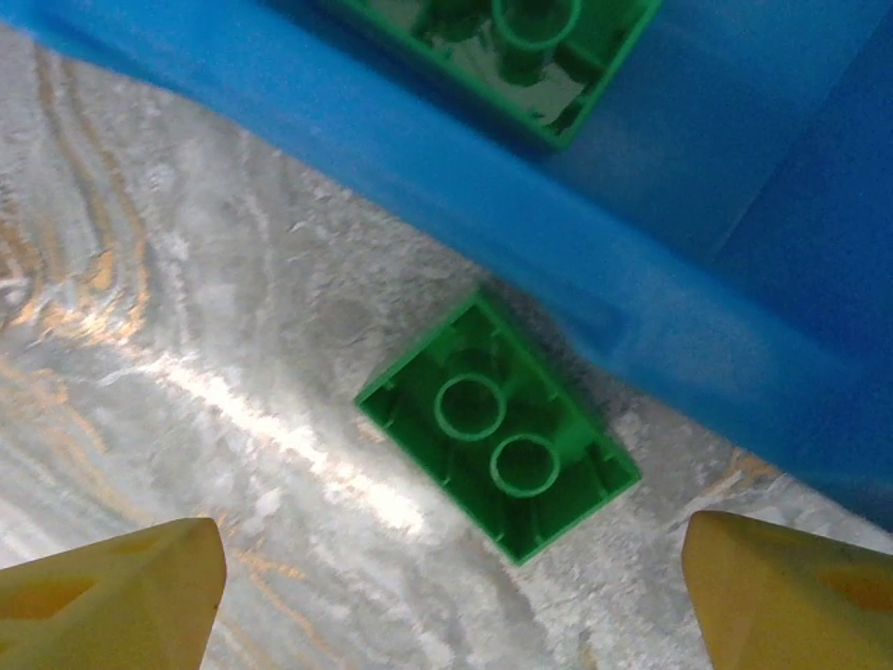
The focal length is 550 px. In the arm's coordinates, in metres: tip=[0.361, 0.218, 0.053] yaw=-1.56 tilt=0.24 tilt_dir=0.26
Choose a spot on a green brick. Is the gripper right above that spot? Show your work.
Green brick: at (472, 404)
Spot straight below the gripper: (458, 495)
Error right in the image: about 0.003 m
Error up in the image: about 0.018 m
Image right, in the arm's axes = (cos(yaw), sin(yaw)) = (cos(-1.56), sin(-1.56)) = (0.011, -1.000)
Image up, in the arm's axes = (-sin(yaw), cos(yaw)) = (1.000, 0.011)
Move = error right * image right + error up * image up = 0.003 * (0.011, -1.000) + 0.018 * (1.000, 0.011) = (0.018, -0.003) m
Target = tip + move = (0.361, 0.218) + (0.018, -0.003) = (0.379, 0.215) m
Distance to move = sqrt(0.018^2 + (-0.003)^2) = 0.018 m
Lined up (within 0.02 m)? 0.018 < 0.02, so yes
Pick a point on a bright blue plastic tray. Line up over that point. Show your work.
Bright blue plastic tray: at (705, 240)
Spot straight below the gripper: (458, 495)
Error right in the image: about 0.050 m
Error up in the image: about 0.049 m
Image right, in the arm's axes = (cos(yaw), sin(yaw)) = (cos(-1.56), sin(-1.56)) = (0.011, -1.000)
Image up, in the arm's axes = (-sin(yaw), cos(yaw)) = (1.000, 0.011)
Move = error right * image right + error up * image up = 0.050 * (0.011, -1.000) + 0.049 * (1.000, 0.011) = (0.050, -0.049) m
Target = tip + move = (0.361, 0.218) + (0.050, -0.049) = (0.411, 0.169) m
Distance to move = sqrt(0.050^2 + (-0.049)^2) = 0.070 m
Lined up to begin with (within 0.02 m)? 0.070 >= 0.02, so no
